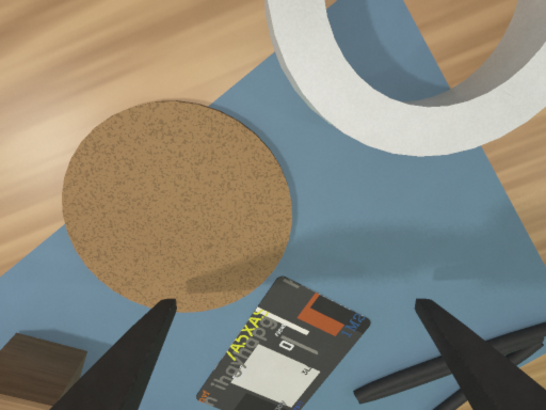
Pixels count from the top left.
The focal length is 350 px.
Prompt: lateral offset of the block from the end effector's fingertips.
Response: left 111 millimetres

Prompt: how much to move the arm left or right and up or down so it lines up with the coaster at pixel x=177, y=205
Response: left 48 millimetres and up 40 millimetres

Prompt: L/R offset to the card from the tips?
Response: left 4 millimetres

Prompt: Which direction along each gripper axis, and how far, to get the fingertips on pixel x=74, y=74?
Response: left 82 millimetres, up 90 millimetres and forward 12 millimetres

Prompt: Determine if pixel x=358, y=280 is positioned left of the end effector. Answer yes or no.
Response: no

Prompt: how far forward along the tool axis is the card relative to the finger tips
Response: about 17 millimetres

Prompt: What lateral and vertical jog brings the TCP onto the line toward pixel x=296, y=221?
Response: right 1 millimetre and up 30 millimetres

